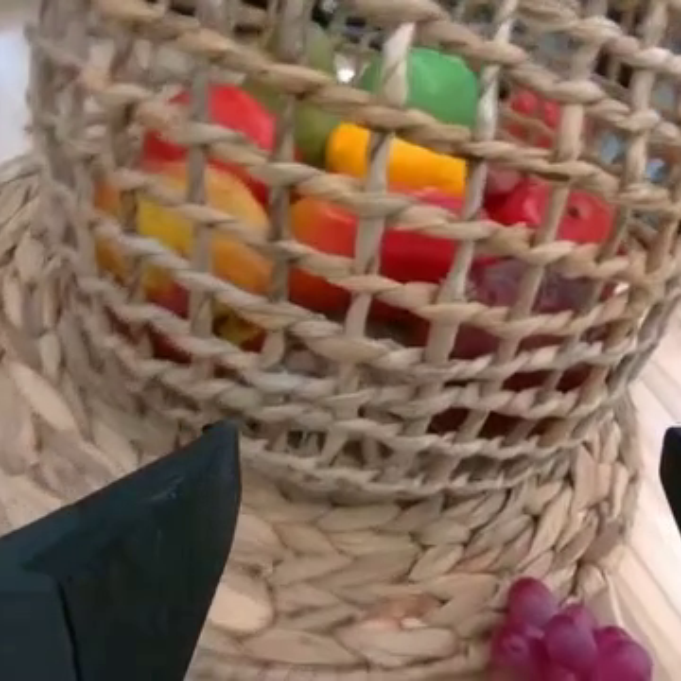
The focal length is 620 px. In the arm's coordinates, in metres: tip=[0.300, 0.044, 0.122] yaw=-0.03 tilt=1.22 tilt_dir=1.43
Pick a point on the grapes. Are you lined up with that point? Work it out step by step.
Grapes: at (562, 649)
Where the gripper would land if lowered straight down: below the image
Error right in the image ≈ 0.074 m
Error up in the image ≈ 0.013 m
Image right, in the arm's axes = (cos(yaw), sin(yaw)) = (cos(-0.03), sin(-0.03)) = (1.000, -0.030)
Image up, in the arm's axes = (-sin(yaw), cos(yaw)) = (0.030, 1.000)
Move = error right · image right + error up · image up = 0.074 · (1.000, -0.030) + 0.013 · (0.030, 1.000) = (0.074, 0.011) m
Goal = tip + move = (0.300, 0.044) + (0.074, 0.011) = (0.374, 0.055) m
Length of the move = √(0.074² + 0.011²) = 0.075 m
Lined up (within 0.02 m)? 0.075 ≥ 0.02, so no
